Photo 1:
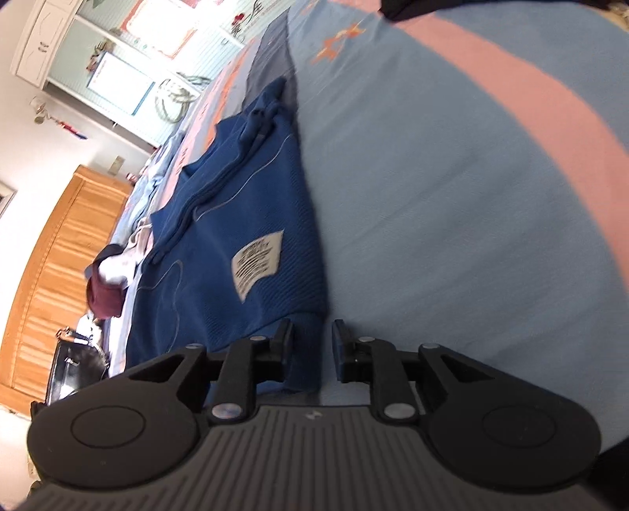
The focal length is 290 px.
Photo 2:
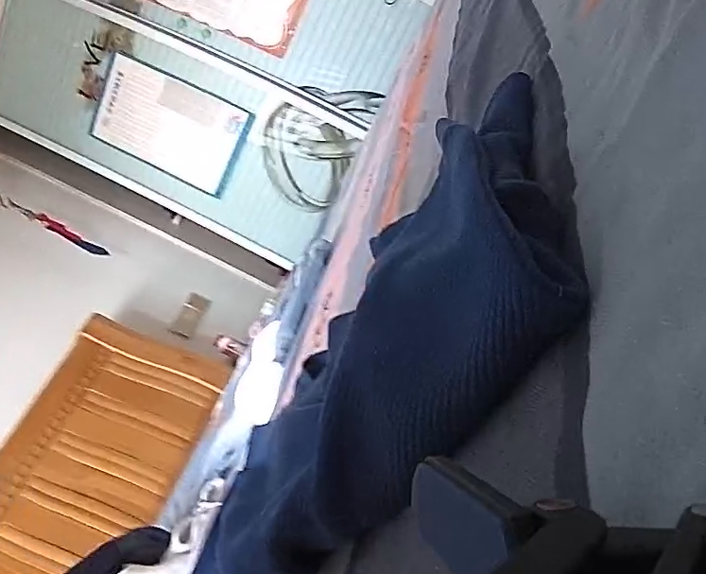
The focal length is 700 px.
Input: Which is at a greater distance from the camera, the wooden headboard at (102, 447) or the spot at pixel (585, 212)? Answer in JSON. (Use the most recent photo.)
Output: {"estimate": "wooden headboard at (102, 447)"}
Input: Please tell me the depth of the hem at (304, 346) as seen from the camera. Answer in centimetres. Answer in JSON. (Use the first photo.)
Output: {"estimate_cm": 16.2}
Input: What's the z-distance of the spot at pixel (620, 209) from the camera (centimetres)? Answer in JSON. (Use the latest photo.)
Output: {"estimate_cm": 21.3}
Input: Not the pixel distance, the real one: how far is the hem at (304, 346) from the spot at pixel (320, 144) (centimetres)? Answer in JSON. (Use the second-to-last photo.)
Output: {"estimate_cm": 18.9}
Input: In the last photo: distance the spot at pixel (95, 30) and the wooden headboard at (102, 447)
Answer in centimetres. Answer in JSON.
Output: {"estimate_cm": 164.0}
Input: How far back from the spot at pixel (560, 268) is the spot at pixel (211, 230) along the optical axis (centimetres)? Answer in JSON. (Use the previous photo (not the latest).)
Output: {"estimate_cm": 24.3}
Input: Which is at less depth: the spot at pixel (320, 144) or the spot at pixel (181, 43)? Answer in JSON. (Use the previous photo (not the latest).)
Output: {"estimate": "spot at pixel (320, 144)"}
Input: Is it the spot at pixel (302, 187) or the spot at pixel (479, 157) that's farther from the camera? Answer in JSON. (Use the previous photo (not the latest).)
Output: {"estimate": "spot at pixel (302, 187)"}
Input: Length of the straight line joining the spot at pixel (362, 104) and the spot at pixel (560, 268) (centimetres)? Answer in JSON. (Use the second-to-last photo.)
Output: {"estimate_cm": 22.2}
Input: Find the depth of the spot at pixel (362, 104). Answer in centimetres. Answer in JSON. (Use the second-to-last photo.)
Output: {"estimate_cm": 24.9}
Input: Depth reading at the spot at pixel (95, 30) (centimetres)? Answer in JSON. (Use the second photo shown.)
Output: {"estimate_cm": 253.2}
